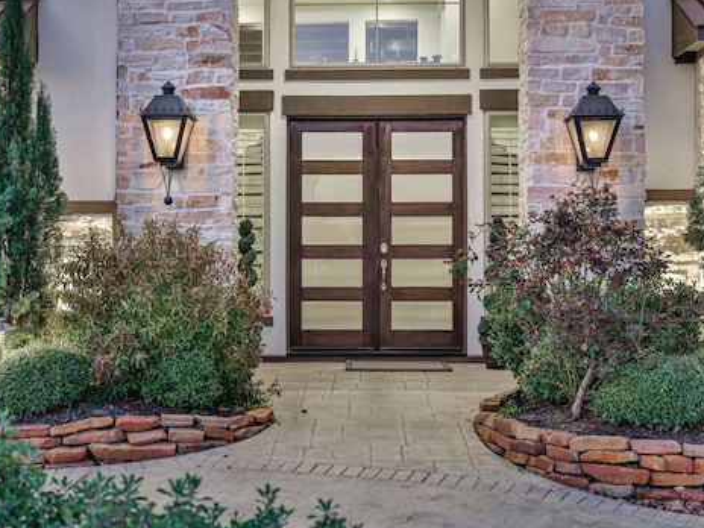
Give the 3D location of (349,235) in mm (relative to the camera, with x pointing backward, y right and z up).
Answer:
(-8448, -26, 308)

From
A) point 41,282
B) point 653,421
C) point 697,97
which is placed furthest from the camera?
point 697,97

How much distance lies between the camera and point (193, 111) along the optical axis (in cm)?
592

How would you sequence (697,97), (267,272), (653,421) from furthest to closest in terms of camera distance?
1. (267,272)
2. (697,97)
3. (653,421)

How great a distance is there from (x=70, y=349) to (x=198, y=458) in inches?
47.4

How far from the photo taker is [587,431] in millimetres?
4309

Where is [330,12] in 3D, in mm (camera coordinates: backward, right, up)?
(-8393, -240, 2733)

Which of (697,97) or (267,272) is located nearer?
(697,97)

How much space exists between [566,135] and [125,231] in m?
3.38

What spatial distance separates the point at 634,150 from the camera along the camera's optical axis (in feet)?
19.4

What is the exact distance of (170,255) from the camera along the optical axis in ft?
16.7

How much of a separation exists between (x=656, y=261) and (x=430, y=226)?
12.9 ft

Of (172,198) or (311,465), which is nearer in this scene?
(311,465)

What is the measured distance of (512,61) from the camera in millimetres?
8177

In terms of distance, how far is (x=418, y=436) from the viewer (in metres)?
4.91

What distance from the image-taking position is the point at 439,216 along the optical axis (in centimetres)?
840

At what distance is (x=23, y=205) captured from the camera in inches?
202

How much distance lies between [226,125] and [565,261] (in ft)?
9.18

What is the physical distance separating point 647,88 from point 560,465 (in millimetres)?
4062

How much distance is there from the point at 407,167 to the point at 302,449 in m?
4.48

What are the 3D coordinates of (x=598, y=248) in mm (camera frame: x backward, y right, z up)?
(-4532, 1448, 93)

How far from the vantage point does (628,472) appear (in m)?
3.95

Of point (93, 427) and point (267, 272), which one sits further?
point (267, 272)
